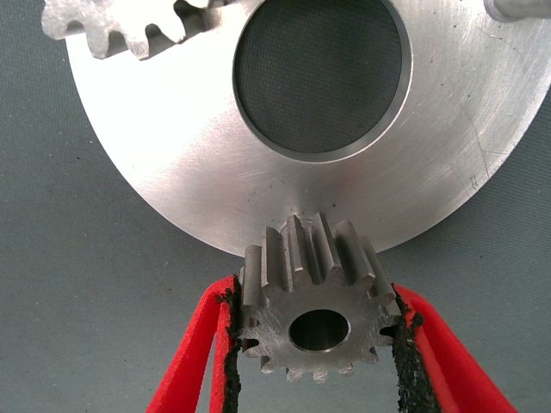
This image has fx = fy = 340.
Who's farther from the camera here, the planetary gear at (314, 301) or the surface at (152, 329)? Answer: the surface at (152, 329)
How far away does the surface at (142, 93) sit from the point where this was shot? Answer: Approximately 0.096 m.
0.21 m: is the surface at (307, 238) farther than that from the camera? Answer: nope
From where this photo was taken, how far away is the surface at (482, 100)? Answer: The depth is 0.101 m.
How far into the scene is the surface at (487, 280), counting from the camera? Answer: It's about 0.150 m away.
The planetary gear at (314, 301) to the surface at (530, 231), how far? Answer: Around 0.114 m, point to point.
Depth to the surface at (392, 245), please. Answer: Estimated at 0.130 m.
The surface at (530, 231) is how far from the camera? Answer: About 0.137 m from the camera.
